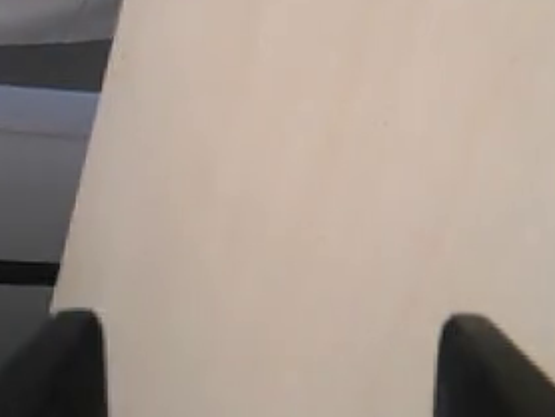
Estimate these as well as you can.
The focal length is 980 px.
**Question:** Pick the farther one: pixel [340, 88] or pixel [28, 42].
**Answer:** pixel [28, 42]

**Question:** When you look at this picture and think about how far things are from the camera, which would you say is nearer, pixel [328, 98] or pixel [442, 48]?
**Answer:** pixel [442, 48]

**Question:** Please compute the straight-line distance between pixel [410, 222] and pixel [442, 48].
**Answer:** approx. 6.6 centimeters

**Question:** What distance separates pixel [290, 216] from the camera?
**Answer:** approx. 45.8 centimeters

